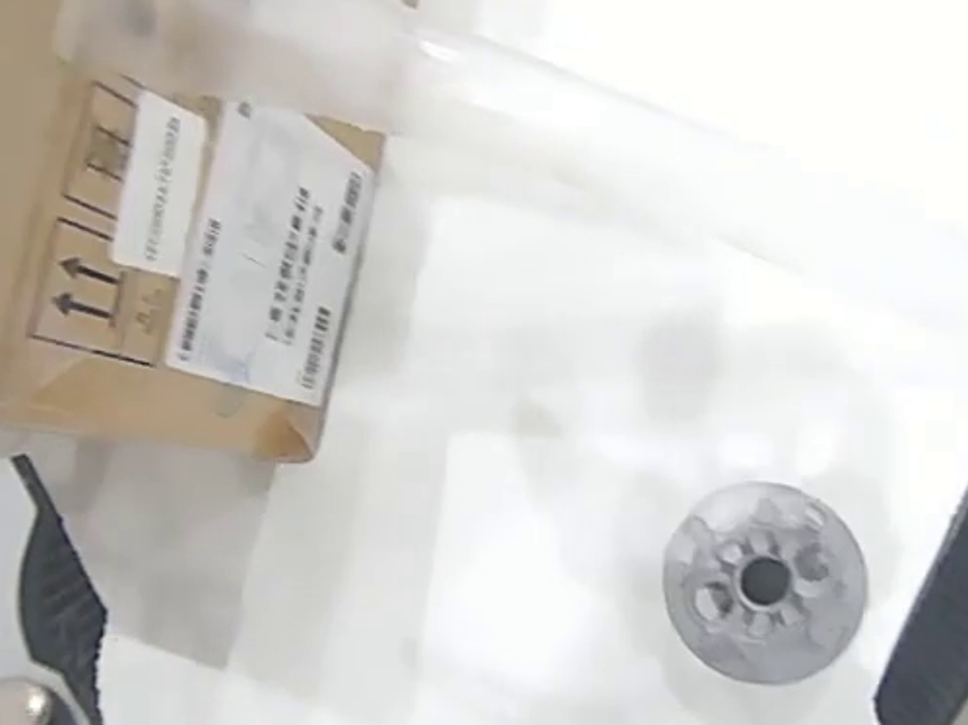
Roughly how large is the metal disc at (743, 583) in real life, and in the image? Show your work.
True size ~ 5.9 cm
Opposite edges: (664, 583), (866, 583)
Size in pixels = 866 - 664 = 202 px
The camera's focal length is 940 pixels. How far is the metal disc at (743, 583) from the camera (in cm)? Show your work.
Distance from the camera = focal length * true size / size in pixels = 940 * 5.9 / 202 = 27.5 cm
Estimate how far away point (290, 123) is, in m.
0.330
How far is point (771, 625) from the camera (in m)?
0.270
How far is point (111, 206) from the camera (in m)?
0.259
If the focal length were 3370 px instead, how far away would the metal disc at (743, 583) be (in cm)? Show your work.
Distance from the camera = focal length * true size / size in pixels = 3370 * 5.9 / 202 = 98.4 cm
